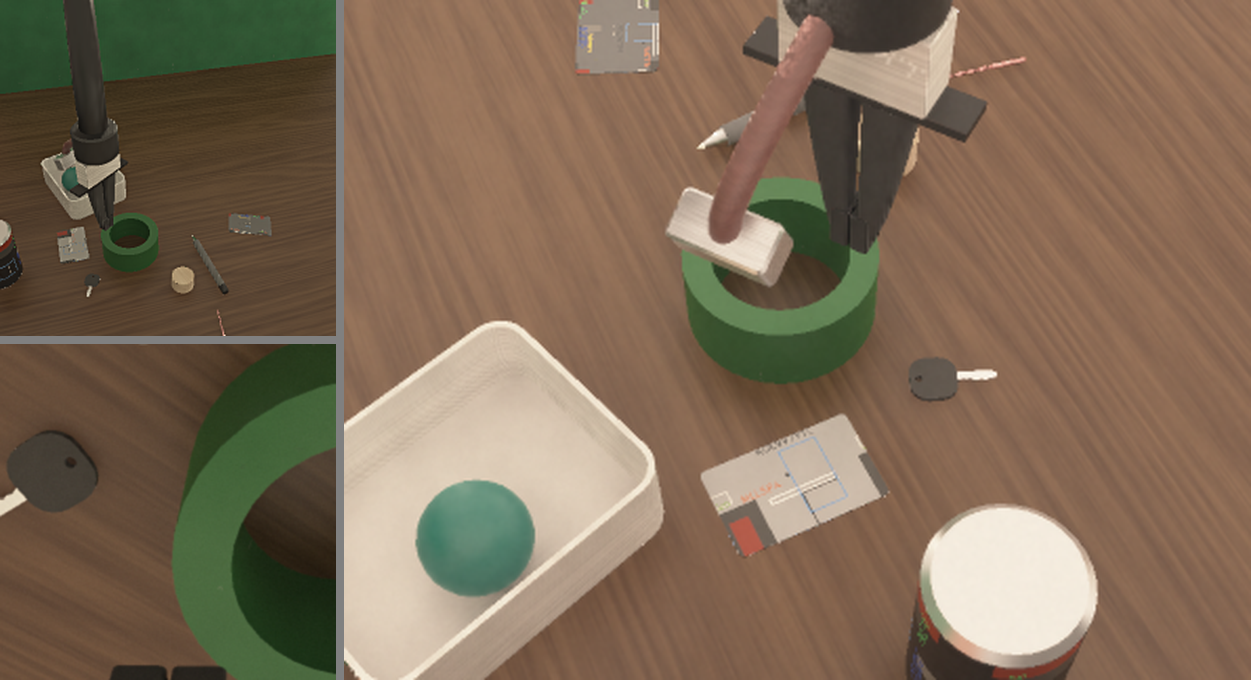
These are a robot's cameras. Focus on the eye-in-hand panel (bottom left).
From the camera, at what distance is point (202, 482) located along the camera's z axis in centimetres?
15.1

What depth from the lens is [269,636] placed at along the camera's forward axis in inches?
7.03

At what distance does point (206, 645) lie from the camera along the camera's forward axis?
177 mm

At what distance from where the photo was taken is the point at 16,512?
0.220 metres

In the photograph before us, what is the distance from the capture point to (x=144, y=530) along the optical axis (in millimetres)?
217

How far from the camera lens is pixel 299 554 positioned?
0.215 meters
